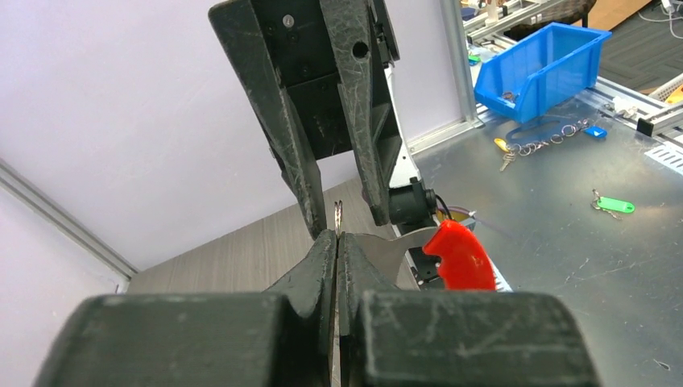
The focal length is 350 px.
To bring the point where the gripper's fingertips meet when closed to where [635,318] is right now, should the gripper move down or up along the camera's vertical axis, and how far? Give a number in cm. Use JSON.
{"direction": "down", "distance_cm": 14.1}

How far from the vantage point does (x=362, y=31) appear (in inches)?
6.30

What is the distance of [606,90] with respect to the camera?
772mm

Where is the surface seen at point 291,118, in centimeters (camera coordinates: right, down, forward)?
(-2.4, -3.8, 16.9)

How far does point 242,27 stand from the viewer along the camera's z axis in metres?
0.163

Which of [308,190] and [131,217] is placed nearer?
[308,190]

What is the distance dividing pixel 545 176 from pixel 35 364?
105.5 centimetres

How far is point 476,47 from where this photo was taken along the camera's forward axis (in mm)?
1166

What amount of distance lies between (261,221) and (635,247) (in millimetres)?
764

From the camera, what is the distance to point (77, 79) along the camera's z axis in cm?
68.0

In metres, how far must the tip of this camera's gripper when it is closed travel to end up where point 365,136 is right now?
0.047

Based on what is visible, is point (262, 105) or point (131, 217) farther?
point (131, 217)

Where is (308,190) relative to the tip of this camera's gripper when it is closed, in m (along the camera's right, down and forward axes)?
(-0.013, -0.020, 0.009)

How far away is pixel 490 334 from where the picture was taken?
1.26 inches

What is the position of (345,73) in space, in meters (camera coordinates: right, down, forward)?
(0.002, -0.056, 0.161)

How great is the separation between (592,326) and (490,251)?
0.581 ft

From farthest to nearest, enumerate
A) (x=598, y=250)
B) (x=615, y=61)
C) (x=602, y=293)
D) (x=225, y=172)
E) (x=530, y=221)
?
(x=615, y=61), (x=225, y=172), (x=530, y=221), (x=598, y=250), (x=602, y=293)

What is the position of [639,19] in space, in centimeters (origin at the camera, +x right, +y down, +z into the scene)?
(202.3, -119.1, 233.6)

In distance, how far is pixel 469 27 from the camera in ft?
4.041

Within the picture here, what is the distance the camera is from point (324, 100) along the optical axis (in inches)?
7.80

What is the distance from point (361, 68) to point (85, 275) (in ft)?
3.224

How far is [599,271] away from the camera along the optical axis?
1.656ft

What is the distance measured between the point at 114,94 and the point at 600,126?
99.9 centimetres

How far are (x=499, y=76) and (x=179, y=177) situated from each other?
2.722ft

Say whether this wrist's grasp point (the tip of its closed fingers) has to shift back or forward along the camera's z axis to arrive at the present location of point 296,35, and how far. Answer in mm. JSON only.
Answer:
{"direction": "forward", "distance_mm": 27}

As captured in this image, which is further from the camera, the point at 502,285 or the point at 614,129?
the point at 614,129

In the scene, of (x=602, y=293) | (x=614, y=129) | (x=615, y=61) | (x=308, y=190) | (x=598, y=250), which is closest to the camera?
(x=308, y=190)
